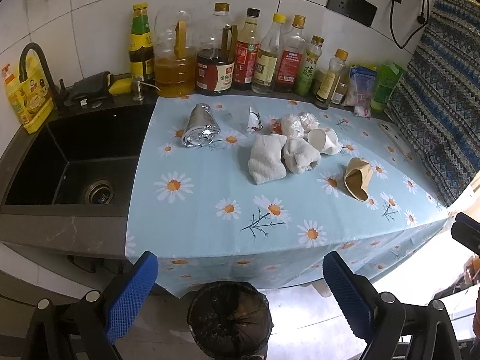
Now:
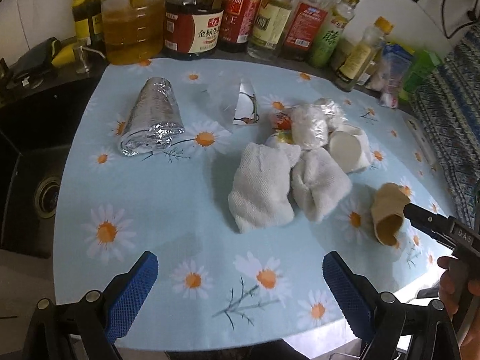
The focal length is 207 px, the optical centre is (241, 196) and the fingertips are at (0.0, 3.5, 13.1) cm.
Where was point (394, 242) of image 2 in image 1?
[366, 197]
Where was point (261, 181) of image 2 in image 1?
[265, 150]
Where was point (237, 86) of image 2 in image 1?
[248, 109]
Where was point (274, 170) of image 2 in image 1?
[271, 144]
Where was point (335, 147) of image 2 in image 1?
[311, 138]
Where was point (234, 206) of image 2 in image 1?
[251, 166]
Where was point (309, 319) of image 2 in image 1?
[307, 238]
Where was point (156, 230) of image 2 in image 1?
[206, 183]
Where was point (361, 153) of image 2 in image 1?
[326, 139]
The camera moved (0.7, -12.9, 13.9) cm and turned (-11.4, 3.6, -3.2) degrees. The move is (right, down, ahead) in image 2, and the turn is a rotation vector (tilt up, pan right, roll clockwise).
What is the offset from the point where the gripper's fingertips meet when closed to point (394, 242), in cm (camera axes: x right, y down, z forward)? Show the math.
In image 1: (366, 197)
Lens distortion: too large to triangulate
Estimated depth ≈ 23.6 cm
Right of the camera ≈ 22.3 cm
Down from the camera ≈ 6.7 cm
Offset = (right, down, depth) − fingertips = (22.3, 6.7, 23.6) − (0.0, 3.5, 13.1) = (22.3, 3.2, 10.5) cm
Would closing now pinch that exact spot? no
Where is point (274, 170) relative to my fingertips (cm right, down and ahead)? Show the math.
In image 1: (271, 144)
Lens distortion: small
Without the rotation = (271, 144) rotated by (11.4, -3.6, 3.2) degrees = (264, 99)
Parallax in y = 99 − 170 = -71 px
Pixels from centre = 99 − 196 = -97 px
Depth = (focal length × move down − pixels from centre × move ahead) / parallax = (207 × (-12.9) − (-97) × 13.9) / (-71) = (-2670.3 − (-1348.3)) / (-71) = -1322 / (-71) = 18.6 cm
Right of the camera = (x − centre x) × depth / focal length = (274 − 241) × 18.6 / 207 = 3.0 cm
Down from the camera = (y − centre y) × depth / focal length = (170 − 196) × 18.6 / 207 = -2.3 cm
Offset = (right, down, depth) − fingertips = (3.0, -2.3, 18.6) − (0.0, 3.5, 13.1) = (3.0, -5.8, 5.5) cm
Would closing now pinch that exact spot? no
